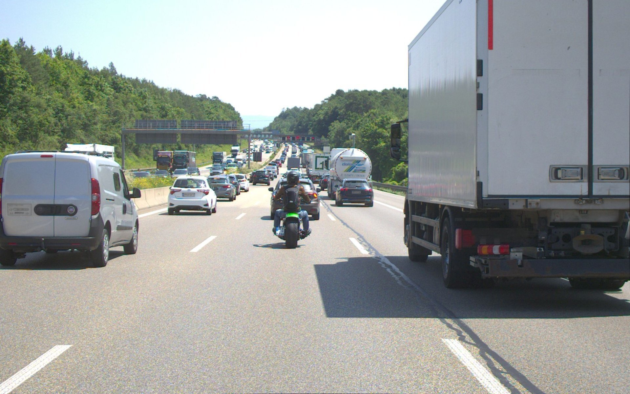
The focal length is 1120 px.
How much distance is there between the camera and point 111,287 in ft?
49.7

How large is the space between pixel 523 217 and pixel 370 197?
43.2 meters

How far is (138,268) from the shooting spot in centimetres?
1818

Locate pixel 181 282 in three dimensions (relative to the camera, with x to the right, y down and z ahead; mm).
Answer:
(-1867, 1260, 15947)

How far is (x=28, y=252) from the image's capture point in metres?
17.6

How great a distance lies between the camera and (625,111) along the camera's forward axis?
12196 millimetres

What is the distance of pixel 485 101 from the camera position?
12860mm

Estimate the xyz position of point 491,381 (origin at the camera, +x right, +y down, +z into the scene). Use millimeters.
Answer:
(1345, 1412, 8486)

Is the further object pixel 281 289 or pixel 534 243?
pixel 281 289

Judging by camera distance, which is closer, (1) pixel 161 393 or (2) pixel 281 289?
(1) pixel 161 393

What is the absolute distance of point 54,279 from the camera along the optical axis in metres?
16.3

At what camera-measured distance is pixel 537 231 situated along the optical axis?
14.1 metres

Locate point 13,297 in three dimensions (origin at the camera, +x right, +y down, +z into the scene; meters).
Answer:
(-3.70, 1.28, 13.88)

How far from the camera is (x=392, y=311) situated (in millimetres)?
12911

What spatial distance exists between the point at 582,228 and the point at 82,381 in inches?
327

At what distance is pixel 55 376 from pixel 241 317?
12.5ft

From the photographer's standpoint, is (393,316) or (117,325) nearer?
(117,325)

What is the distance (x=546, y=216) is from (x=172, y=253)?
9.80 metres

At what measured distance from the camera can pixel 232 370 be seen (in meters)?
8.86

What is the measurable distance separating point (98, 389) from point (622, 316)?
6.84m

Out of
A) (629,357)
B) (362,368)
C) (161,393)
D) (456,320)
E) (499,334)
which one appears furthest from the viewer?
(456,320)

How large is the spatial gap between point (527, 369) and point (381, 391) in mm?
1646

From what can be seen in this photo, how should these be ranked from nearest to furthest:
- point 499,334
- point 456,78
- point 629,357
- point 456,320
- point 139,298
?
point 629,357, point 499,334, point 456,320, point 139,298, point 456,78
